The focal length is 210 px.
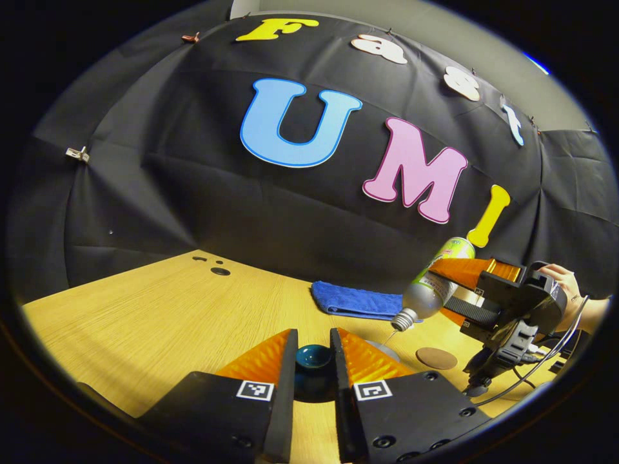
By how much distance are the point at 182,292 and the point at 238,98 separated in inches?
24.28

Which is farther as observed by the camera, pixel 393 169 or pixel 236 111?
pixel 393 169

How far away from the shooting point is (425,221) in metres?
0.638

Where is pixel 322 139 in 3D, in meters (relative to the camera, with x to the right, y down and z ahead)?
(0.034, -0.309, 0.558)

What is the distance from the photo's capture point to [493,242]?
66.0 centimetres

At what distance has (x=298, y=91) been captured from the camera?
506mm

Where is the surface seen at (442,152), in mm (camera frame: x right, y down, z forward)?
(469, -328, 579)

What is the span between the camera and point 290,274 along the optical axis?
2.205ft

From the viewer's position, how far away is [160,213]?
54.0cm

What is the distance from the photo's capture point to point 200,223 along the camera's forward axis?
0.605 m

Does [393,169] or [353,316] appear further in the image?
[393,169]

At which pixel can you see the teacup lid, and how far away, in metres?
(314, 356), 0.101 metres

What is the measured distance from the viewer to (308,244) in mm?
646

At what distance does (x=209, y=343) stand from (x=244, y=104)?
0.667 m

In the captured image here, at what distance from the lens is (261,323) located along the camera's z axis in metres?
0.313

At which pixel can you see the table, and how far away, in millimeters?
[159, 322], 200 millimeters

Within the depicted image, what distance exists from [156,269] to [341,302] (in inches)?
17.35

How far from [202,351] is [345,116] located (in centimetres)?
70.6

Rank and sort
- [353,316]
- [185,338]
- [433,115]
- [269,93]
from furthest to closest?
[433,115]
[269,93]
[353,316]
[185,338]
